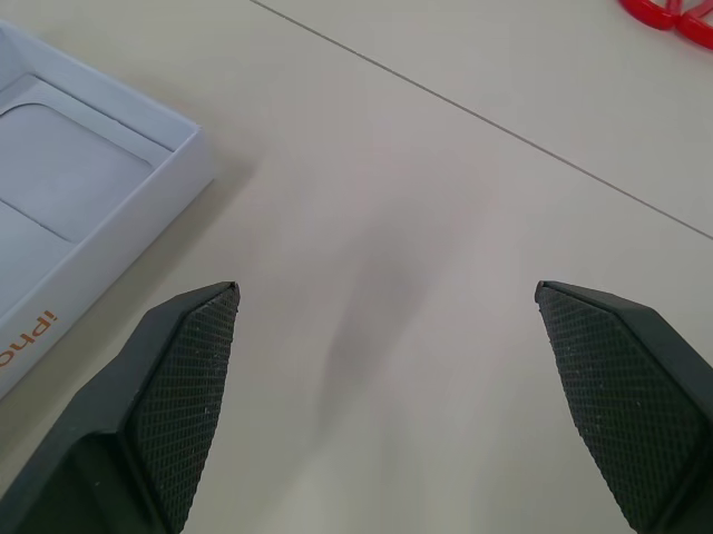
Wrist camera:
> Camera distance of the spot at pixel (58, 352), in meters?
Approx. 0.144 m
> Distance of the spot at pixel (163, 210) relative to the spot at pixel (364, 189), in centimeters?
Approx. 8.0 cm
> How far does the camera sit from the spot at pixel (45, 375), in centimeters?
Approx. 14.0 cm
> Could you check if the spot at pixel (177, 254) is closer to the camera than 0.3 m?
Yes
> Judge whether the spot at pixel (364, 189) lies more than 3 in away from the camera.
Yes
